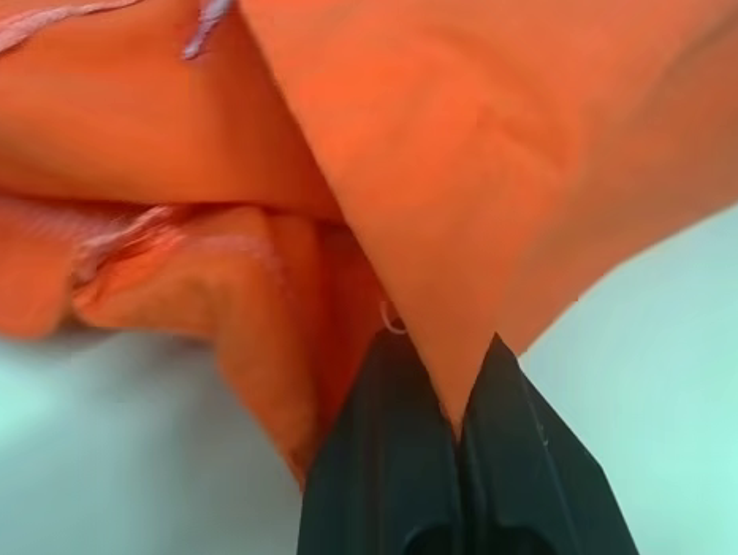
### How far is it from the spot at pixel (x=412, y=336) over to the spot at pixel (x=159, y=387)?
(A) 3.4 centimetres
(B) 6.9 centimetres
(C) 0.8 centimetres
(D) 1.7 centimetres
(B)

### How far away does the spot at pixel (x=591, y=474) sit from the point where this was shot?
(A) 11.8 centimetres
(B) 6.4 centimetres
(B)

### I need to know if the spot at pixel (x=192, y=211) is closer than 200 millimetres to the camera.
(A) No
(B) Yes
(B)

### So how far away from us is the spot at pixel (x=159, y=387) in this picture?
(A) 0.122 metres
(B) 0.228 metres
(A)

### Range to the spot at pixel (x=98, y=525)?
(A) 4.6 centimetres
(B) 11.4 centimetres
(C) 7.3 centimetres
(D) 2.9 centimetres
(B)

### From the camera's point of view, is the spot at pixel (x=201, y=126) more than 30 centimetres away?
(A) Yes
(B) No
(B)

